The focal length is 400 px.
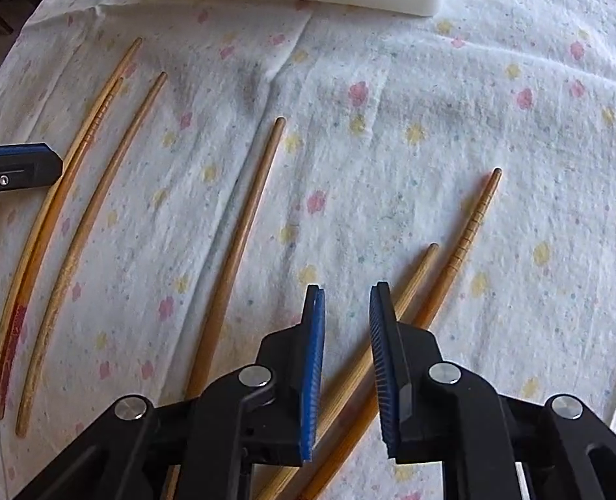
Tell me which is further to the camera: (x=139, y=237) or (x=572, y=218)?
(x=139, y=237)

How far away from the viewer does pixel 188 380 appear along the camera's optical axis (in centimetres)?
15.9

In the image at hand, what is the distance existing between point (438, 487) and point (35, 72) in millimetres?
370

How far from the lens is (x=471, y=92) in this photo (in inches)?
5.93

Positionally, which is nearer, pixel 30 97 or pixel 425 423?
pixel 425 423

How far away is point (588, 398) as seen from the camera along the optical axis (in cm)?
11.7

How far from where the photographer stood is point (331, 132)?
0.16 m

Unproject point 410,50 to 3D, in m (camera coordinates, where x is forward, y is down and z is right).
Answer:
(0.163, -0.091, 0.046)

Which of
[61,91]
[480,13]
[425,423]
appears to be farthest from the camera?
[61,91]

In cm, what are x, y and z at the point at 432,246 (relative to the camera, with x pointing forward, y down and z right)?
(14.4, -0.1, 4.6)

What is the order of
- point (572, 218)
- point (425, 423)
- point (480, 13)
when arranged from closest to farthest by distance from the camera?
point (425, 423)
point (572, 218)
point (480, 13)

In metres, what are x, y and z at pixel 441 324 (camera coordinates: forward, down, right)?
(0.139, 0.028, 0.048)

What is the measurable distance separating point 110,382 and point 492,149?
0.20 meters

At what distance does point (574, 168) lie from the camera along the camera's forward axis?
0.443 ft

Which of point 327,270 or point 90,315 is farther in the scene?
point 90,315

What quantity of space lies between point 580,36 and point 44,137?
322 millimetres

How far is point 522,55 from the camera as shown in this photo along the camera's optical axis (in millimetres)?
149

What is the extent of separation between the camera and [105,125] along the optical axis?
0.20 metres

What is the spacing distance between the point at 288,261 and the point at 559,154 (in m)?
0.12

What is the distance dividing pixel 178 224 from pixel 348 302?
8.3 centimetres

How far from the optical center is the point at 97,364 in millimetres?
172

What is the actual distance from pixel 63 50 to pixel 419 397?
0.32m

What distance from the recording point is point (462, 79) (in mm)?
153
